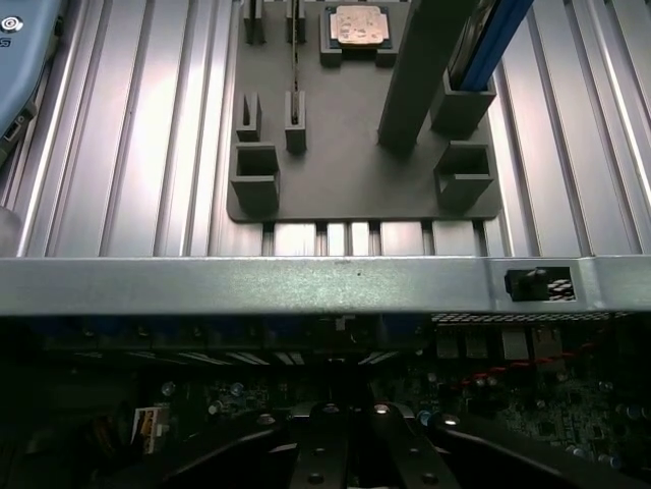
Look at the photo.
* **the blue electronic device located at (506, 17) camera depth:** 23.5 centimetres.
